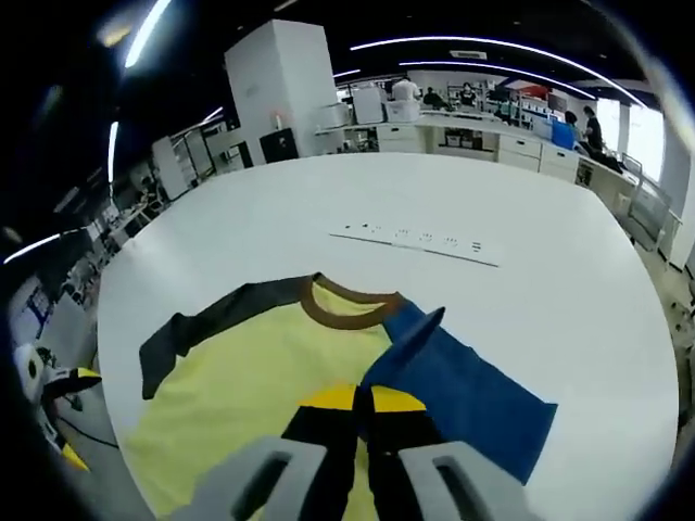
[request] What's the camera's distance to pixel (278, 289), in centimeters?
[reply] 32.1 cm.
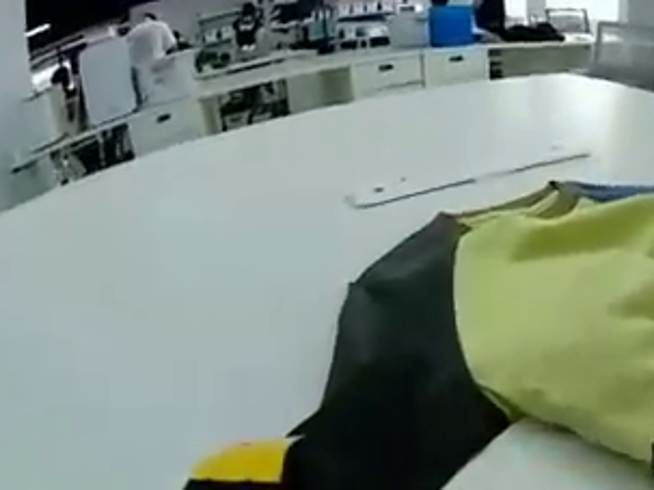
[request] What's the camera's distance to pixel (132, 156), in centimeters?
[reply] 205.1 cm.
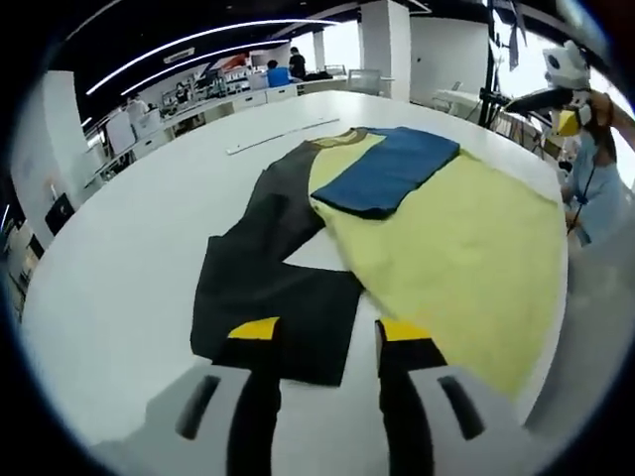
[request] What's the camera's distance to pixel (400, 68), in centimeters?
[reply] 305.2 cm.
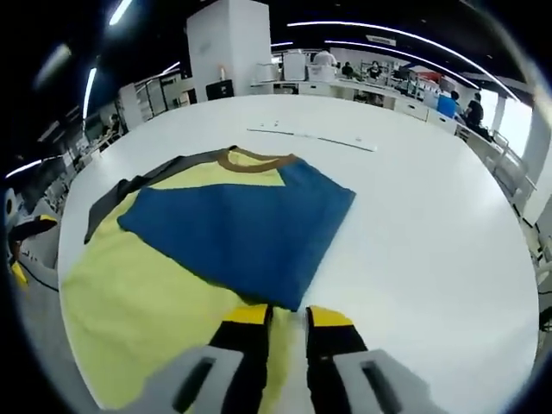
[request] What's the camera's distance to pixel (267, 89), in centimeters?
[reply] 232.7 cm.
